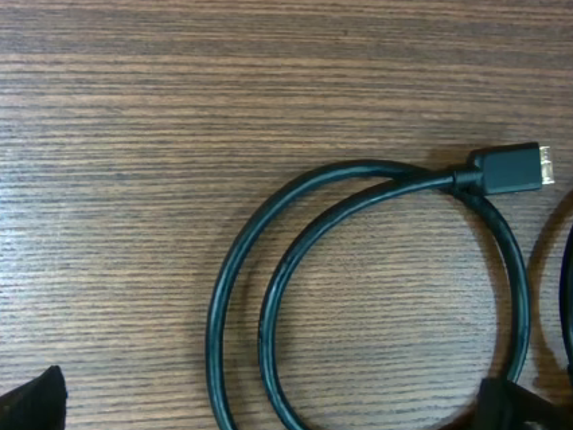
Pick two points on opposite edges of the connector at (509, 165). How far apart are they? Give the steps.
Physical size ≈ 1.5 cm
Edges: (507, 145), (512, 190)
Size in the image = √((512 − 507)² + (190 − 145)²) = 45 px
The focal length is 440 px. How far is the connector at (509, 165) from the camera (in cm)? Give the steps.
Depth = focal length × physical size / size in the image = 440 × 1.5 / 45 = 14.7 cm
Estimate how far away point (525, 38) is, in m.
0.151
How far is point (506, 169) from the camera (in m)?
0.139
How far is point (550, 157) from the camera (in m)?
0.154
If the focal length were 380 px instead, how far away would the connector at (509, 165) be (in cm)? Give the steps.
Depth = focal length × physical size / size in the image = 380 × 1.5 / 45 = 12.7 cm
